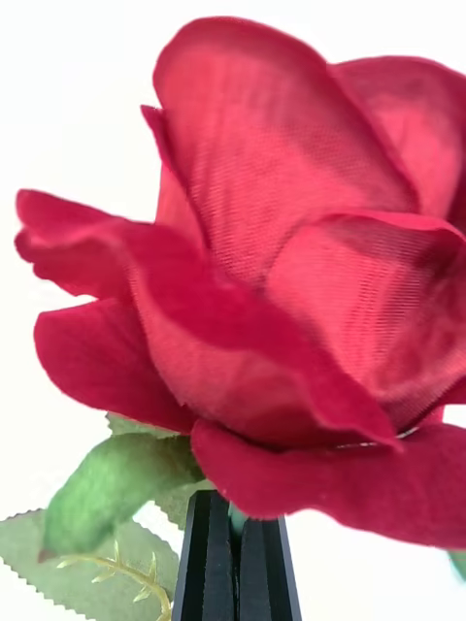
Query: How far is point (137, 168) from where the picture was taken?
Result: Approximately 19 cm.
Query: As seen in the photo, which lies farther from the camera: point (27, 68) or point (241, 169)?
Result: Farther: point (27, 68)
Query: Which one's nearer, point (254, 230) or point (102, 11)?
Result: Point (254, 230) is nearer.
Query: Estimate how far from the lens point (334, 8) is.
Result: Point (334, 8) sits about 19 cm away.
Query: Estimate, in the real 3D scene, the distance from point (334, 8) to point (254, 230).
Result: Roughly 16 cm in a straight line.
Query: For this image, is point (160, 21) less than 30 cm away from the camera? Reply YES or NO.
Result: YES.
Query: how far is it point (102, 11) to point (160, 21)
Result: I'd say 3 cm.
